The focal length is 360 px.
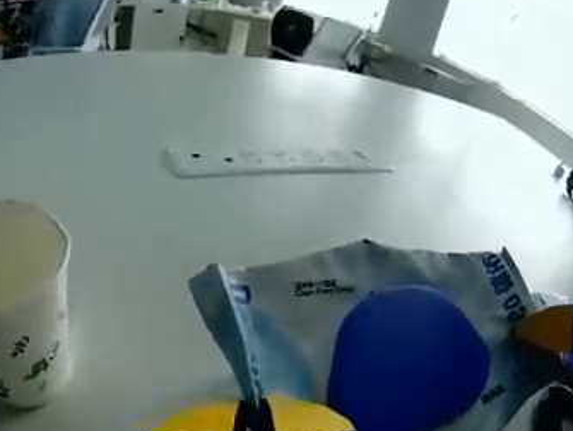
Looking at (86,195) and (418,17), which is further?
(418,17)

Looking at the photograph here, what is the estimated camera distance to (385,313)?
0.527 feet

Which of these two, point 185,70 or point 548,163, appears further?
point 548,163

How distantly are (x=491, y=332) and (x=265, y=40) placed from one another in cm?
367.1

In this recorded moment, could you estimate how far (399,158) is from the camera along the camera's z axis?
52.9 cm

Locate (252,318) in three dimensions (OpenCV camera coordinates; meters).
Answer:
(-0.013, 0.040, 0.137)

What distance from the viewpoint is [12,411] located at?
0.387 feet

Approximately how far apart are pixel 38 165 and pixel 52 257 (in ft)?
0.762

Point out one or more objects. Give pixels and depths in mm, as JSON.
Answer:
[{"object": "counter", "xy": [86, 134], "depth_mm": 354}]

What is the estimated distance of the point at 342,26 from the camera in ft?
7.245

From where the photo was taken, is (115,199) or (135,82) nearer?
(115,199)

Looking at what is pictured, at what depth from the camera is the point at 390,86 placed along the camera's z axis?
3.605 feet

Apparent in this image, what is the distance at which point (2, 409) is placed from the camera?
0.116 metres

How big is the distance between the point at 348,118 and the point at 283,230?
38.8 cm

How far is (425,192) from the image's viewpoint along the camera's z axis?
1.485ft

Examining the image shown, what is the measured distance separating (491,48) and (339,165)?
251.3cm

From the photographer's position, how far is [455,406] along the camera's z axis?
14.4 cm

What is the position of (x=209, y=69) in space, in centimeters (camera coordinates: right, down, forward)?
(-14.9, -30.2, 68.8)
